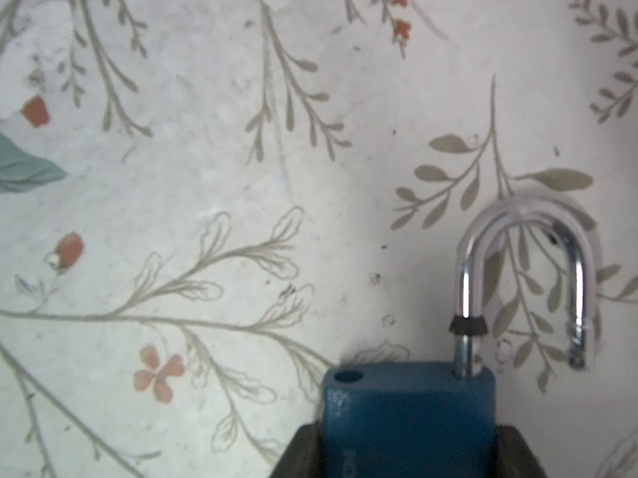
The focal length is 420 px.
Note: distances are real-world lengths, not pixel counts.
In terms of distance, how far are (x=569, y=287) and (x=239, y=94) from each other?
0.09m

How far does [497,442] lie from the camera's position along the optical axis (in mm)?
85

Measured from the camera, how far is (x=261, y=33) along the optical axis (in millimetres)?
96

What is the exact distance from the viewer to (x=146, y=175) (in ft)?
0.34

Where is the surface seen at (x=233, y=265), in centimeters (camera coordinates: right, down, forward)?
(-1.8, 0.5, 10.3)

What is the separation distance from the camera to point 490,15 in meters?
0.09

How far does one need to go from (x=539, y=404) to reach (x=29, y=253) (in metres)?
0.12

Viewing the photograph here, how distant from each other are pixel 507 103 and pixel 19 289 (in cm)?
11.9

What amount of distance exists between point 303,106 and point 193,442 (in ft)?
0.26

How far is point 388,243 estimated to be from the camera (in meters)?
0.10

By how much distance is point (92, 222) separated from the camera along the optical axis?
0.354 feet

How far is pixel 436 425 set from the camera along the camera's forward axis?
0.279 feet

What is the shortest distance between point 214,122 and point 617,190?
0.09 metres

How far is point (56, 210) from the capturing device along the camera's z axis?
0.11 meters

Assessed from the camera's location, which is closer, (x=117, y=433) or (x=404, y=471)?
(x=404, y=471)

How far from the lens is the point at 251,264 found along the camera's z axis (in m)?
0.10

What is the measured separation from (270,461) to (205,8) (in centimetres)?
9.9

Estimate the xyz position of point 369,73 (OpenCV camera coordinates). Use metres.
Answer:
(0.012, -0.036, 0.093)

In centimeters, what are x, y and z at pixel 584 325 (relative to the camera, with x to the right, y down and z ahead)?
(6.2, 1.9, 8.7)

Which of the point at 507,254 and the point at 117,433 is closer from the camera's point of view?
the point at 507,254
